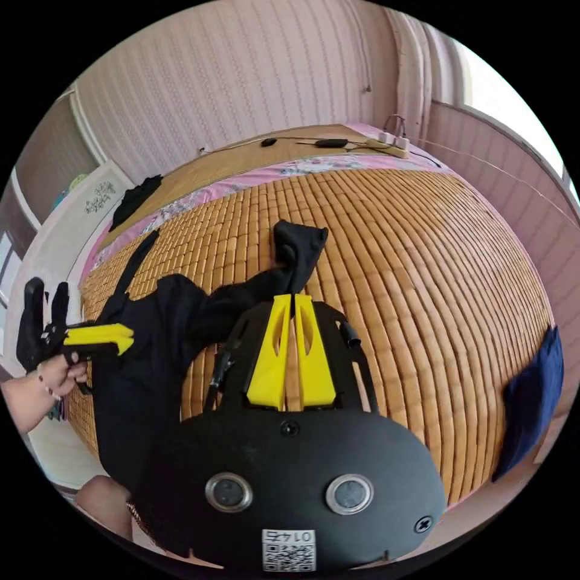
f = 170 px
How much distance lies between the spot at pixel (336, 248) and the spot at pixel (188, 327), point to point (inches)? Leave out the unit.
12.7
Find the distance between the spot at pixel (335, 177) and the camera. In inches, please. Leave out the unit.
18.2
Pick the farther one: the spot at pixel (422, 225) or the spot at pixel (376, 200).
spot at pixel (376, 200)
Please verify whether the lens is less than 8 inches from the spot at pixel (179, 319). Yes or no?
No.
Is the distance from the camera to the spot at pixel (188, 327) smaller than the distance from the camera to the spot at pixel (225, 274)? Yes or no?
Yes.
